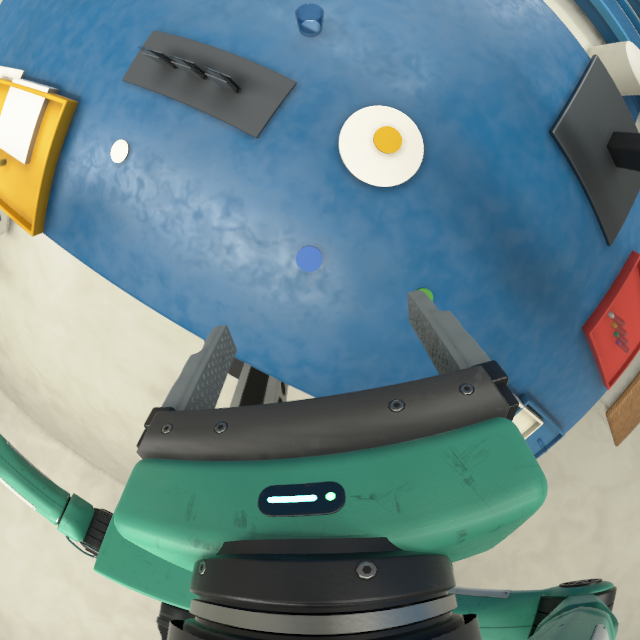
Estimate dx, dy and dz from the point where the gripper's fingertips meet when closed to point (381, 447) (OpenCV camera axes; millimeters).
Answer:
(16, 29, -105)

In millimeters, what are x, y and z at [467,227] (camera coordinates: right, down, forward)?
(234, -147, 377)

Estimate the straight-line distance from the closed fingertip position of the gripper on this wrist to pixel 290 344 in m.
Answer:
0.320

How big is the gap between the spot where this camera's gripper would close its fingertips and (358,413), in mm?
99

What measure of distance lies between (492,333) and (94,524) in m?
0.957

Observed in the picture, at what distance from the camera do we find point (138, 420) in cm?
189.8

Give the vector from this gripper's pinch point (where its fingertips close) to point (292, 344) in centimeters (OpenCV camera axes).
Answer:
(-4.7, 4.1, 31.4)

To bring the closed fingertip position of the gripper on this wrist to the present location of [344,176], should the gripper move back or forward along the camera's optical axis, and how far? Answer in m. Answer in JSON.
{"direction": "forward", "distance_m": 0.181}

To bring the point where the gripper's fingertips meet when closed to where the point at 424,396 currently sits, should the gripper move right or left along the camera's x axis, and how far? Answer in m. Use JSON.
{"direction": "right", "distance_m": 0.030}

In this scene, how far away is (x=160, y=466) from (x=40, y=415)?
14.108ft

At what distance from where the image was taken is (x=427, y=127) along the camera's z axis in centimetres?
30.5

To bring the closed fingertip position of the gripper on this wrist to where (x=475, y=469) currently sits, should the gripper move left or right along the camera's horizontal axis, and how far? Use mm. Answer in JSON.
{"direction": "right", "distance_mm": 35}

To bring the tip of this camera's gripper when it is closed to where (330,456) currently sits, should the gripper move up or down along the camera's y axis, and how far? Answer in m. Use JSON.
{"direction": "down", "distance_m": 0.031}

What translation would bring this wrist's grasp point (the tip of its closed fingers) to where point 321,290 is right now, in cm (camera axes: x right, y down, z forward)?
(0.4, -4.8, 26.5)

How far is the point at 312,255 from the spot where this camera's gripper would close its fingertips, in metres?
0.253

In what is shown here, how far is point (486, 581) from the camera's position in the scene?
1.784 metres

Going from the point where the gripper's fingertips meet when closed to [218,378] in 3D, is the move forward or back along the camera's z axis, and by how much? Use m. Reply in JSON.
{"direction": "back", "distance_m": 0.026}

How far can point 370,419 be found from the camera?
0.067 m

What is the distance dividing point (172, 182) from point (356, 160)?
27.3 cm

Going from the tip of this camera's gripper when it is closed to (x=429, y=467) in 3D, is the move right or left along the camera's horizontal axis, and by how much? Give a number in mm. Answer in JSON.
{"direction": "right", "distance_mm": 25}
